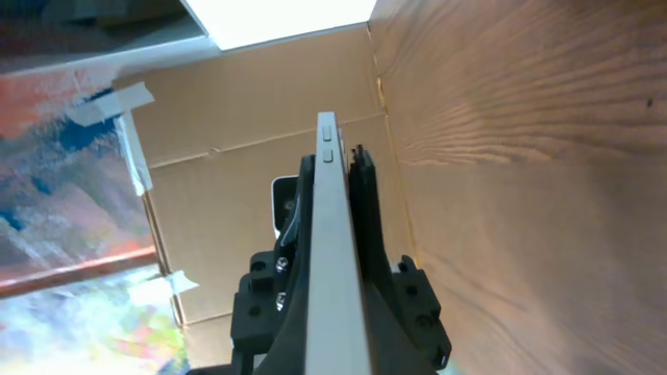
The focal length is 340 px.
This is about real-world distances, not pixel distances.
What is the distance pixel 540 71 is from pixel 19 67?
1.052 meters

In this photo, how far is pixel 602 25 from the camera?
0.228 m

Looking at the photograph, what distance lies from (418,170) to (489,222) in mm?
244

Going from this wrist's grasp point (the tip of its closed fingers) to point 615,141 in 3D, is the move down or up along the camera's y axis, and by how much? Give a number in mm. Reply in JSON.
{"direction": "up", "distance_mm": 67}

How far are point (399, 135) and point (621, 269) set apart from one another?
513 millimetres

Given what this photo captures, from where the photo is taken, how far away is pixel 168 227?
0.829 meters

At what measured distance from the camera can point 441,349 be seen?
0.482 ft

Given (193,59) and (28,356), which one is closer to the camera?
(193,59)

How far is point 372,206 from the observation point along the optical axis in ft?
0.392

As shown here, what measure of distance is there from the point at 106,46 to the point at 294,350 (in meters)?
0.963

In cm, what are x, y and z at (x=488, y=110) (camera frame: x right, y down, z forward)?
(17.9, -8.5, 38.3)

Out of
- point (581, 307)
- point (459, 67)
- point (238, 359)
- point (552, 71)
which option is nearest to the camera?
point (238, 359)

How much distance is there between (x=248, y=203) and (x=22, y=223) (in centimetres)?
57.2

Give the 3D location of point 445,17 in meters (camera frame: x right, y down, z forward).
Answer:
(0.148, -0.217, 0.432)

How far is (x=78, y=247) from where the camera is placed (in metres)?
0.846

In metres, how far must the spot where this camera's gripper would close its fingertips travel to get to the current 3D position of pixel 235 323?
0.090

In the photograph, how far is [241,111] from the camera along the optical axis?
31.53 inches

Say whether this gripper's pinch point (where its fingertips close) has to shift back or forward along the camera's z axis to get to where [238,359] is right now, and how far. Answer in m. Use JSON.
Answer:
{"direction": "forward", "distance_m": 0.062}

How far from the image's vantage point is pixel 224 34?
73.4cm

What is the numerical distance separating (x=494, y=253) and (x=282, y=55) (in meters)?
0.618

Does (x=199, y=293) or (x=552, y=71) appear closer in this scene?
(x=552, y=71)

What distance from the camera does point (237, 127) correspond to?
804 millimetres

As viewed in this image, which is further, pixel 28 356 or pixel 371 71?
pixel 28 356

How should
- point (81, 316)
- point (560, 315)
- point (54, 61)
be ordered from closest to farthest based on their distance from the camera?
point (560, 315) → point (54, 61) → point (81, 316)

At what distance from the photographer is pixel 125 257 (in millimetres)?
849

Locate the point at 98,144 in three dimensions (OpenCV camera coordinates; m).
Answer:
(-0.561, -0.101, 0.811)

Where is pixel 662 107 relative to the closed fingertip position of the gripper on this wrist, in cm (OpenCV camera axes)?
(20.1, -8.2, 10.8)
